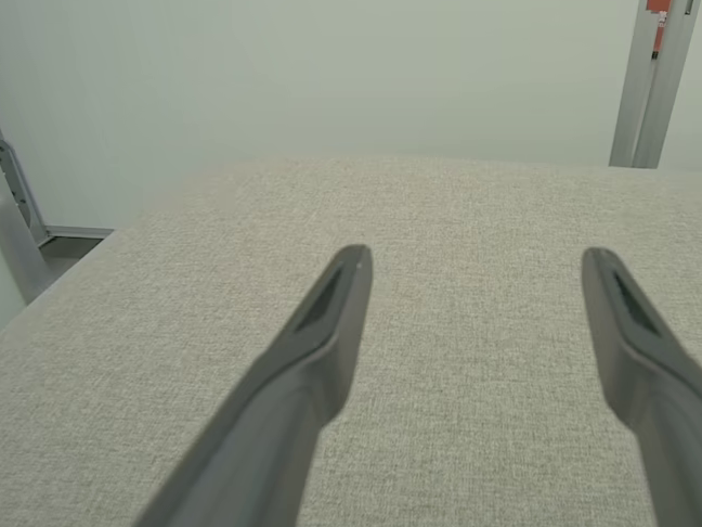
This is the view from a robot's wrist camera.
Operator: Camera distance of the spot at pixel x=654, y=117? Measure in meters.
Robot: 0.682 meters
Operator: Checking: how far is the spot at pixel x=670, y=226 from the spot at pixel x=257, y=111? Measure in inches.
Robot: 25.0 inches
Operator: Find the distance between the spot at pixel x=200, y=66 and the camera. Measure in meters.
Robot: 0.800 meters
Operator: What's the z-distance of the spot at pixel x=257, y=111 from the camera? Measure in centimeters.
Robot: 82.0 centimeters
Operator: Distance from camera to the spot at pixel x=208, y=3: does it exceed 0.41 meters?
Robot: yes
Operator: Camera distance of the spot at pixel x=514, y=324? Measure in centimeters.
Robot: 27.7 centimeters
